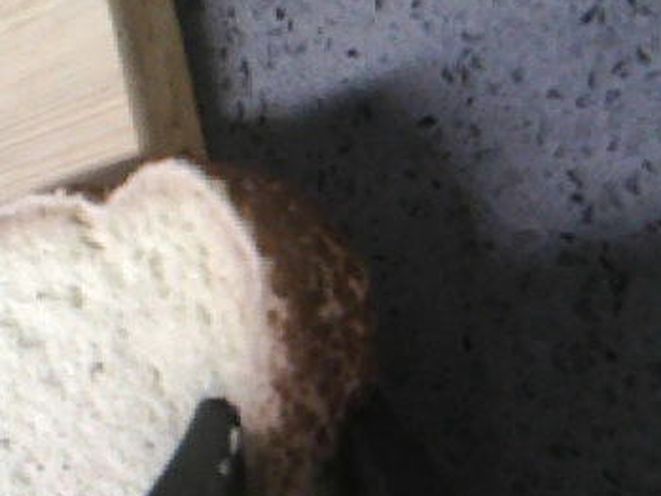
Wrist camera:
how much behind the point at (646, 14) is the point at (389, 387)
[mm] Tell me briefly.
By about 21 millimetres.
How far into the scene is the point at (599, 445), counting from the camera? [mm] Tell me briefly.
Estimated at 130 millimetres.
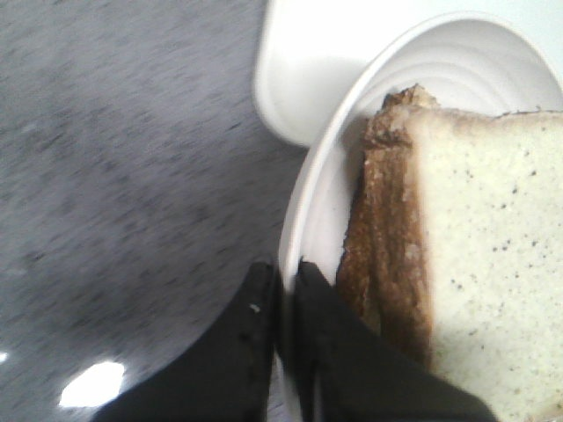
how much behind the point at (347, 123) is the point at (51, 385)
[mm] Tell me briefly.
By about 35 millimetres.
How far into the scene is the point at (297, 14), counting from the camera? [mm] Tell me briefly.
Estimated at 271 millimetres.
